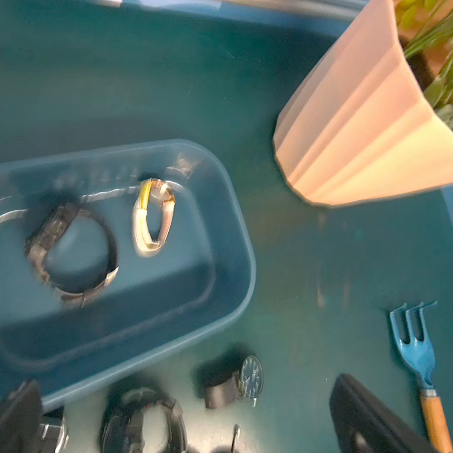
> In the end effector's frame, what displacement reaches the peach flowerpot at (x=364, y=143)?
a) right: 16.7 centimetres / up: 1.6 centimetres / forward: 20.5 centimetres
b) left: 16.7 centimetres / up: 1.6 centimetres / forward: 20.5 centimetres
a) right: 16.7 centimetres / up: 1.6 centimetres / forward: 20.5 centimetres
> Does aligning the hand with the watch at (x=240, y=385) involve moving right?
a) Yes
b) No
a) Yes
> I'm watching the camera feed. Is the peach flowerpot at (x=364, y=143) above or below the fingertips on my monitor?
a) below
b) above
b) above
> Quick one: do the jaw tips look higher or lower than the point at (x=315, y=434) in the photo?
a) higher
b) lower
a) higher
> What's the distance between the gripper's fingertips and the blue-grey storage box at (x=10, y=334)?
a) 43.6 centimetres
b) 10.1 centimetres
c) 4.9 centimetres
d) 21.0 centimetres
d) 21.0 centimetres
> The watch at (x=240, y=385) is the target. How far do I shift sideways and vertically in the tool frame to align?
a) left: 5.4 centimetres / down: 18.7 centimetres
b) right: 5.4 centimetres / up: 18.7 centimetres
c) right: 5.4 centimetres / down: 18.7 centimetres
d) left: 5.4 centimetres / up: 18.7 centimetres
c) right: 5.4 centimetres / down: 18.7 centimetres
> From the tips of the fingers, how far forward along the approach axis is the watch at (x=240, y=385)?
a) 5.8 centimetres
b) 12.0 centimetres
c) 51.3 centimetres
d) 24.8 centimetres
b) 12.0 centimetres
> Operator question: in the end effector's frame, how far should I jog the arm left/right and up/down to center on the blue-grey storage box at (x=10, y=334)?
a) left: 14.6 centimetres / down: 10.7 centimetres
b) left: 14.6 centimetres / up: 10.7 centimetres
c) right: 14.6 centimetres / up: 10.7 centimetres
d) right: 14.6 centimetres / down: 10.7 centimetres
a) left: 14.6 centimetres / down: 10.7 centimetres
